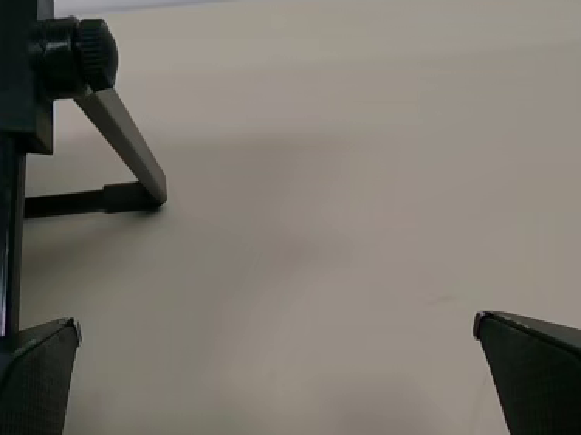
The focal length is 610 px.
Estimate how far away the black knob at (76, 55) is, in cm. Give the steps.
True span: about 1.8 cm
Edges: (30, 62), (116, 50)
Apparent span = sqrt((116 - 30)^2 + (62 - 50)^2) = 87 px
Depth = focal length * true span / apparent span = 610 * 1.8 / 87 = 12.6 cm
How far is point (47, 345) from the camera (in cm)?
8.7
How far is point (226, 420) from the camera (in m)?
0.179
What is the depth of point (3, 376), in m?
0.073
